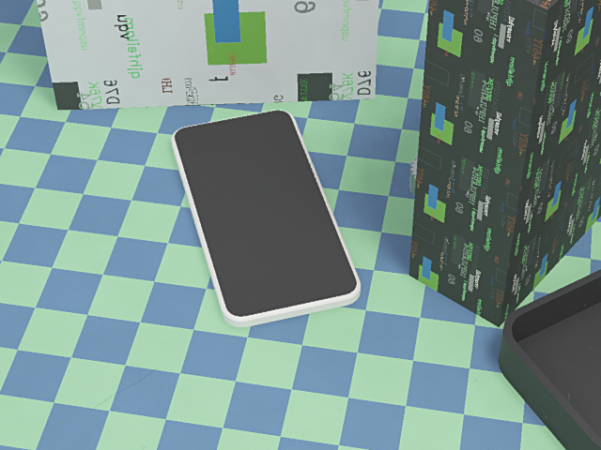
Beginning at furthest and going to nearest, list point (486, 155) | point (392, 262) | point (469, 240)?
point (392, 262) → point (469, 240) → point (486, 155)

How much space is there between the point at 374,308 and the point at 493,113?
152 millimetres

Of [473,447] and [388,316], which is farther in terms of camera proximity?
[388,316]

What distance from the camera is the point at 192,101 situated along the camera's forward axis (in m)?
0.838

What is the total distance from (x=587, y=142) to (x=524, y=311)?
9.3cm

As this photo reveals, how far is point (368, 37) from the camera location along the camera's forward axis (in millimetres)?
806

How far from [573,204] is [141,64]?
27.7 cm

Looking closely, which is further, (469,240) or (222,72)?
(222,72)

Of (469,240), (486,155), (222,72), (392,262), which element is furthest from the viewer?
(222,72)

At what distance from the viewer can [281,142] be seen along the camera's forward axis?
2.641 feet

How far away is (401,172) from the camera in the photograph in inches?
31.41

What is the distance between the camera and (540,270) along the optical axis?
0.725 m

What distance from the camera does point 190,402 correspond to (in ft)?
2.239

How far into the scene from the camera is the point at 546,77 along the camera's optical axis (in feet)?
1.953

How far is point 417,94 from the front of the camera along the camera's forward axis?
84.7 cm

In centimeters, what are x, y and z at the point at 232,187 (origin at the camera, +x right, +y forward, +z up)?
(-4.0, 77.8, 2.2)

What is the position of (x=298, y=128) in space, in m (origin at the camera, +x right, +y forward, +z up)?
(-0.001, 0.815, 0.059)

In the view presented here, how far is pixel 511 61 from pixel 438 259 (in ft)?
0.503

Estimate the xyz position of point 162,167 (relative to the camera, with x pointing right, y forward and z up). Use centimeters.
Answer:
(-8.3, 80.3, 3.5)

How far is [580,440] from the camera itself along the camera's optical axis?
25.29 inches

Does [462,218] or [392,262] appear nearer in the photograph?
[462,218]

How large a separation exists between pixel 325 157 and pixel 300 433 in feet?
0.661

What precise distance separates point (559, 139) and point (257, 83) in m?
0.241
